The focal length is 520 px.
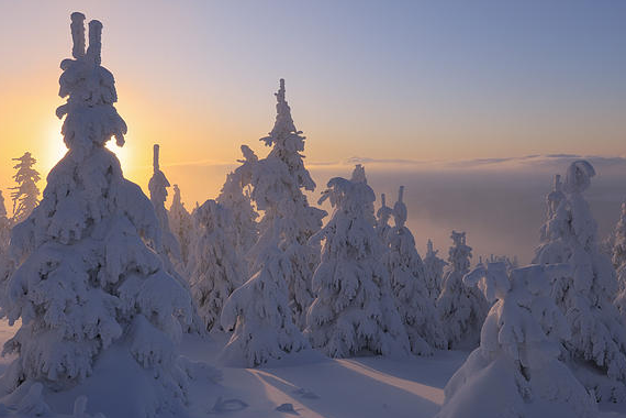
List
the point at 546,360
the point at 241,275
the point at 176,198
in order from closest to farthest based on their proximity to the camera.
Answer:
the point at 546,360
the point at 241,275
the point at 176,198

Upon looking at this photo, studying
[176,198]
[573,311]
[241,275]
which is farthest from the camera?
[176,198]

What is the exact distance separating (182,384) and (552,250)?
15147 mm

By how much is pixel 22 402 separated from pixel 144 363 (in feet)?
9.09

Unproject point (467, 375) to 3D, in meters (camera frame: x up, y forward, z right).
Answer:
(-3.63, 12.09, 3.30)

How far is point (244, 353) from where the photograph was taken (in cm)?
2239

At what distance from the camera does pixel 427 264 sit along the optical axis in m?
36.0

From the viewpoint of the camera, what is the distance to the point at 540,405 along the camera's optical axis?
11.2 m

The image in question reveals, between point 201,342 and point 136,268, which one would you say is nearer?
point 136,268

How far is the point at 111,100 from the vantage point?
12499 mm

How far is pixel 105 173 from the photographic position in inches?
495

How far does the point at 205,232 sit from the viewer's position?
2960 centimetres

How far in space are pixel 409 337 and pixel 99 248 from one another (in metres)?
20.0

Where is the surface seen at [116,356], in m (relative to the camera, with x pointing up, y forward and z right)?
(-3.55, 12.09, -4.71)

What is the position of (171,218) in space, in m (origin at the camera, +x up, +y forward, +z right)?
(-0.85, 44.94, -12.58)

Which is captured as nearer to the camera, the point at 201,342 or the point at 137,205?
the point at 137,205

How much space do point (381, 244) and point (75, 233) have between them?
57.1 ft

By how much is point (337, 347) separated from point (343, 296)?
234cm

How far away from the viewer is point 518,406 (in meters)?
11.0

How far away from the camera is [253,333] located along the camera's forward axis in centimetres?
2244

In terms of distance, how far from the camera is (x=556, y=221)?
70.6 feet

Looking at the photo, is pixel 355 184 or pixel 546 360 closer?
pixel 546 360

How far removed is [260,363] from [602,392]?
1316 centimetres
